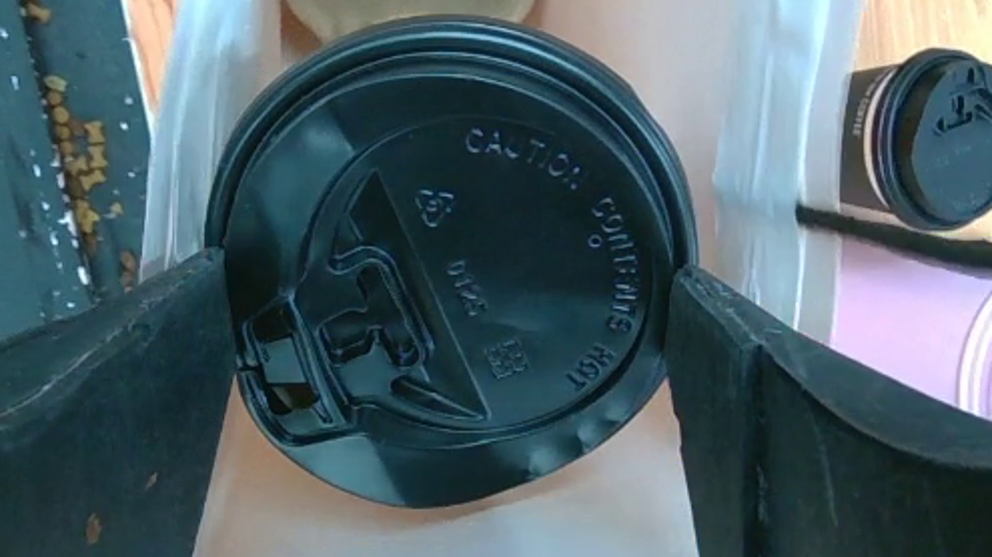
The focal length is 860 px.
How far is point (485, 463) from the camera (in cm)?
14.9
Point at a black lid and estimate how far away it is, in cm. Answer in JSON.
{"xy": [447, 223], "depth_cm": 13.8}
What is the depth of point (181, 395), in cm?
11.9
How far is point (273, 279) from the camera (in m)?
0.14
